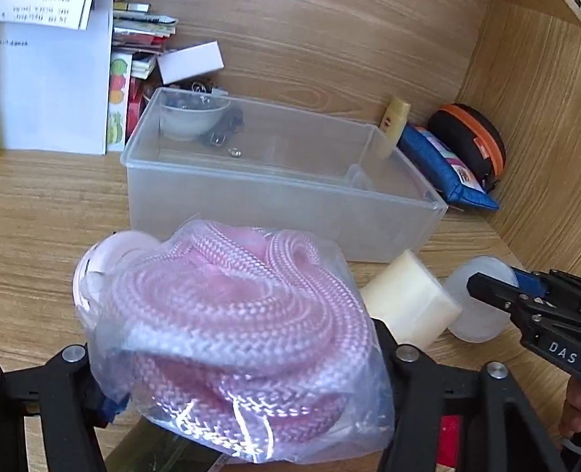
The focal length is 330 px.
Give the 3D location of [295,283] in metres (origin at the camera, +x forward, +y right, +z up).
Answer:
(0.098, 0.002, -0.014)

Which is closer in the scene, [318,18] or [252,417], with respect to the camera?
[252,417]

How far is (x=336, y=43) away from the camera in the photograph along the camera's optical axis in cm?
41.1

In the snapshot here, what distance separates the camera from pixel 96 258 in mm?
140

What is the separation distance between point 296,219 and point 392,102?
33.5 cm

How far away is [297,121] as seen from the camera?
347 mm

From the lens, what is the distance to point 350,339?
0.276ft

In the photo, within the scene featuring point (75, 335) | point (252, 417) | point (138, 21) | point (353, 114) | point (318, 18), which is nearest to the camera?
point (252, 417)

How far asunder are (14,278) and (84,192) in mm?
113

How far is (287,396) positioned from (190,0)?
43.3 cm

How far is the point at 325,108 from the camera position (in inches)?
18.83

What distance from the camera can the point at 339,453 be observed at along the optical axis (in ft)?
0.241

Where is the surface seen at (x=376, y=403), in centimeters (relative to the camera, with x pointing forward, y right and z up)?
(7.6, 2.4, -4.4)

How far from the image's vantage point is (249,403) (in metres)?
0.070

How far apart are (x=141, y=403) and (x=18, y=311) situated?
0.508 feet

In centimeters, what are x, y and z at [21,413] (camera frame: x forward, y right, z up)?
(5.7, -7.1, -5.3)

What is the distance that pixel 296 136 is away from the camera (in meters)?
0.362

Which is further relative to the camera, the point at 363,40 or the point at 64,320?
the point at 363,40

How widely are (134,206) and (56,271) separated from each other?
7.5 centimetres

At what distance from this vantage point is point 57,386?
2.29 inches

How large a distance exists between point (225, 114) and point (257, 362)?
0.309 meters

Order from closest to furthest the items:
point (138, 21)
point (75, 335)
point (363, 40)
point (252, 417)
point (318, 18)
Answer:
point (252, 417), point (75, 335), point (138, 21), point (318, 18), point (363, 40)

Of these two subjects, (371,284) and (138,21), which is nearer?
(371,284)
